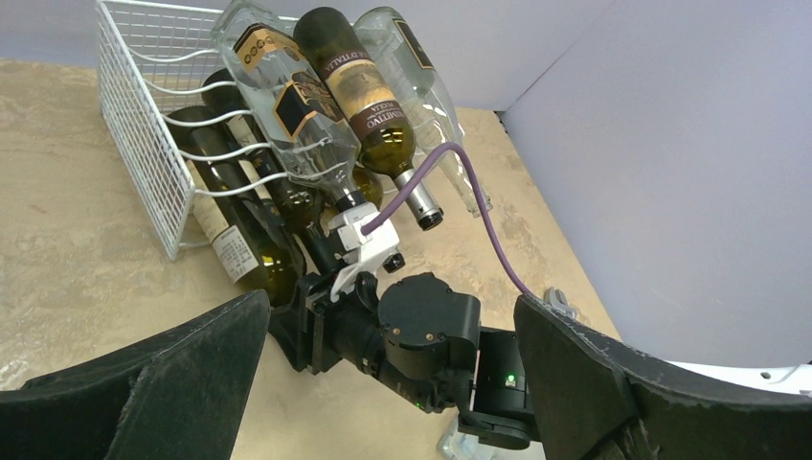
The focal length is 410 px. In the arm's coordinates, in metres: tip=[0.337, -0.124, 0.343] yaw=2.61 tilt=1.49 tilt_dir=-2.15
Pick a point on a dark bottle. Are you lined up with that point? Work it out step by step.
Dark bottle: pixel (258, 251)
Going straight down, the gripper lands at: (217, 441)
Gap right in the image ≈ -0.019 m, after correcting for the viewing angle (in raw pixels, the point is right of the landing spot)
Gap up in the image ≈ 0.150 m
Image right, in the arm's axes = (cos(yaw), sin(yaw)) = (cos(2.61), sin(2.61)) = (-0.862, 0.507)
Image up, in the arm's axes = (-sin(yaw), cos(yaw)) = (-0.507, -0.862)
Move = gap right · image right + gap up · image up = -0.019 · (-0.862, 0.507) + 0.150 · (-0.507, -0.862) = (-0.060, -0.139) m
New position = tip + move = (0.337, -0.124) + (-0.060, -0.139) = (0.277, -0.263) m
Length of the move = √((-0.060)² + (-0.139)²) = 0.151 m
Lined up (within 0.02 m)? 0.151 ≥ 0.02, so no
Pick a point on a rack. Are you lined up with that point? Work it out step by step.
Rack: pixel (159, 57)
Going straight down, the gripper lands at: (217, 441)
Gap right in the image ≈ -0.168 m
Gap up in the image ≈ 0.334 m
Image right, in the arm's axes = (cos(yaw), sin(yaw)) = (cos(2.61), sin(2.61)) = (-0.862, 0.507)
Image up, in the arm's axes = (-sin(yaw), cos(yaw)) = (-0.507, -0.862)
Move = gap right · image right + gap up · image up = -0.168 · (-0.862, 0.507) + 0.334 · (-0.507, -0.862) = (-0.025, -0.373) m
New position = tip + move = (0.337, -0.124) + (-0.025, -0.373) = (0.312, -0.497) m
Length of the move = √((-0.025)² + (-0.373)²) = 0.374 m
Lined up (within 0.02 m)? 0.374 ≥ 0.02, so no
